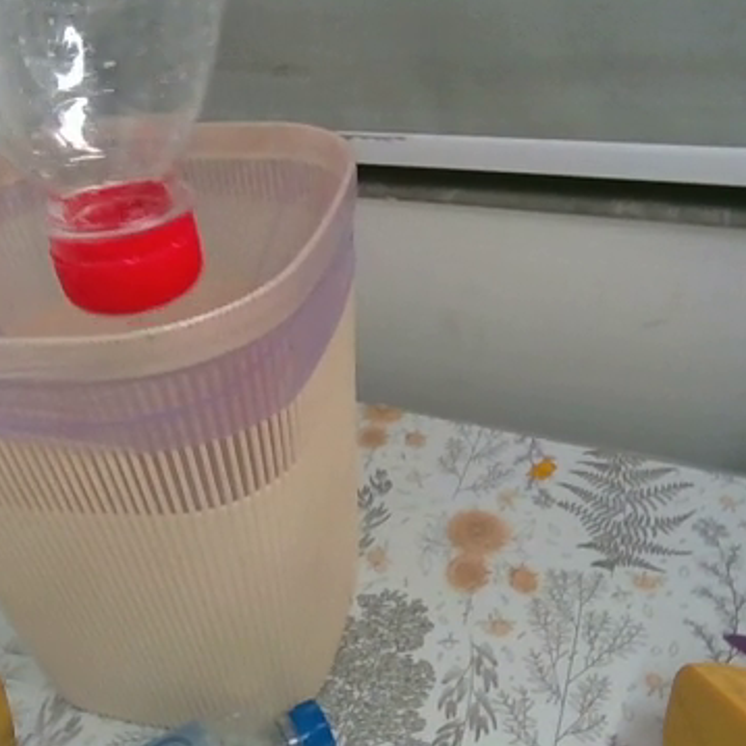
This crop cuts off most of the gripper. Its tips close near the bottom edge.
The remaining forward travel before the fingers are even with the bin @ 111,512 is 24 cm.
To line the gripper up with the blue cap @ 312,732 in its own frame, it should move 1 cm left and 28 cm down.
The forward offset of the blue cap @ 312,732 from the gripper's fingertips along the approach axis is 26 cm.
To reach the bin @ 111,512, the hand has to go left.
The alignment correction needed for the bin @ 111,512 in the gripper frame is 10 cm left and 13 cm down.
